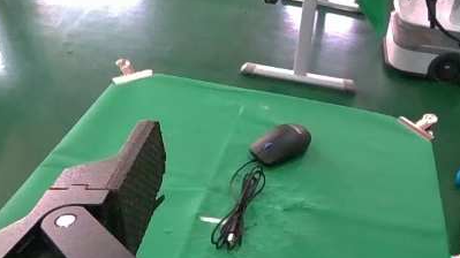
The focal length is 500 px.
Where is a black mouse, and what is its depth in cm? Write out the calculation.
Pixel: (280, 142)
Edges: (256, 160), (307, 129)
Size in the image = sqrt((307 - 256)**2 + (160 - 129)**2) = 60 px
Real size ~ 9.6 cm
Distance = focal length * real size / size in the image = 500 * 9.6 / 60 = 80.0 cm
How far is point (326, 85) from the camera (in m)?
2.201
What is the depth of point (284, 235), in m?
0.651
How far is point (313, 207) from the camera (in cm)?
69.7
